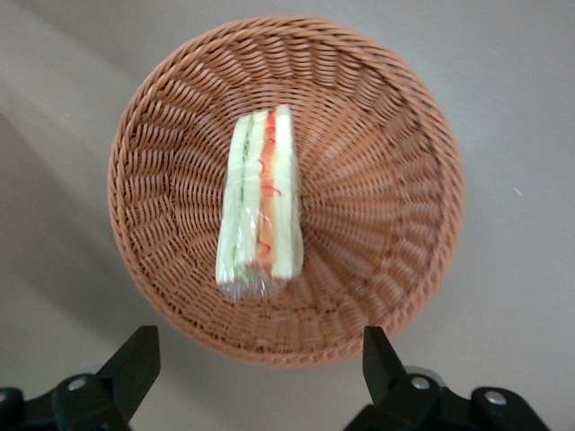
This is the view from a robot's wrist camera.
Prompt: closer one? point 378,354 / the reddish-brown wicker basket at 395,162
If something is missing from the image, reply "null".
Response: Point 378,354.

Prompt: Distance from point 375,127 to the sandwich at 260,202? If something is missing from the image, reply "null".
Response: Approximately 131 mm.

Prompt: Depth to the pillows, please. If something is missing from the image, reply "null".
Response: null

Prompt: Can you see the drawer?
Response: Nope.

